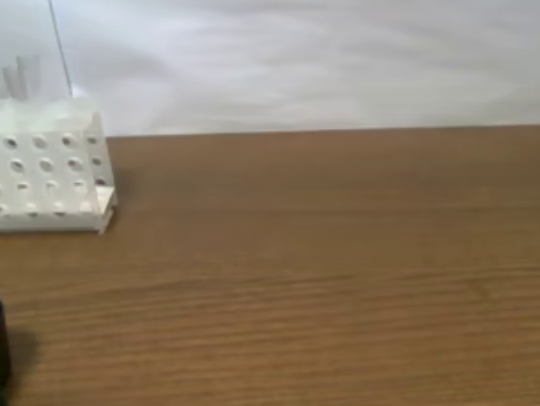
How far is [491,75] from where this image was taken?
596 mm

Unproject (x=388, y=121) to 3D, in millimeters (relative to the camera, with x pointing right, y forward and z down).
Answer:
(128, 624, -87)

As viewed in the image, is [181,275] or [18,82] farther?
[18,82]

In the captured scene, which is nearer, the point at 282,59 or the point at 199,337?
the point at 199,337

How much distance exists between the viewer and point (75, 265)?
429mm

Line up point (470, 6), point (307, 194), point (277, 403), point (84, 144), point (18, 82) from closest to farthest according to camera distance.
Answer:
point (277, 403)
point (84, 144)
point (307, 194)
point (470, 6)
point (18, 82)

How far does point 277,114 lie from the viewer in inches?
24.47

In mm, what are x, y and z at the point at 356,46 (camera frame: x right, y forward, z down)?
(87, 587, -156)

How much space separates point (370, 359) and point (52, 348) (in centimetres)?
19.3

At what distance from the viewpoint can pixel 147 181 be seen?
0.538 m

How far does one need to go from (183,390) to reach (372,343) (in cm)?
11.5

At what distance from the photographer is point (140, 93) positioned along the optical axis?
61.2 cm

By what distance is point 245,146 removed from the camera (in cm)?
60.0

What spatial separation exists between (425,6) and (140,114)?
0.308 meters

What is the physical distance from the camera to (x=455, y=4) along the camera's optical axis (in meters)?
0.562

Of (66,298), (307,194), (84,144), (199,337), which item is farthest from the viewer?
(307,194)

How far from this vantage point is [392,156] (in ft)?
1.850

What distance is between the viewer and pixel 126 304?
0.386 meters

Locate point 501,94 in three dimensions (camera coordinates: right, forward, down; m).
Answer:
(0.244, 0.606, -0.113)

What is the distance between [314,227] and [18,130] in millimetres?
233

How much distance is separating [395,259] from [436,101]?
0.259 metres

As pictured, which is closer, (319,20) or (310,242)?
(310,242)

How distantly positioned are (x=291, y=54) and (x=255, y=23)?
0.149ft
